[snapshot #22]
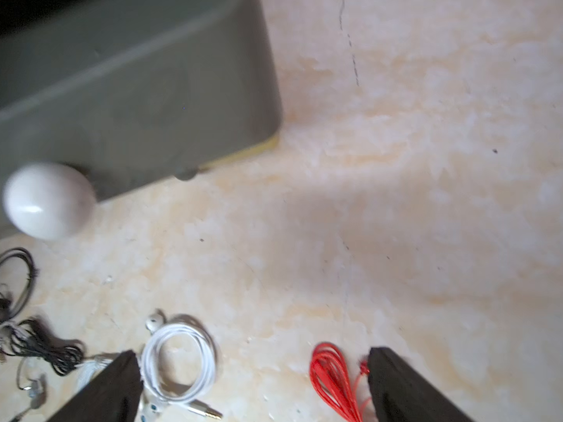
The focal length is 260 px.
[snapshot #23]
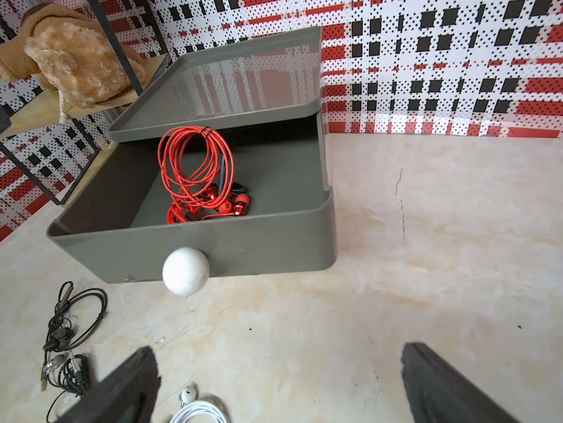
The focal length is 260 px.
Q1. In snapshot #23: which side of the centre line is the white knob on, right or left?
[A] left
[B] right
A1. [A]

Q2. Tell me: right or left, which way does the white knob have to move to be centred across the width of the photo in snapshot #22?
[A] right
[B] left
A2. [A]

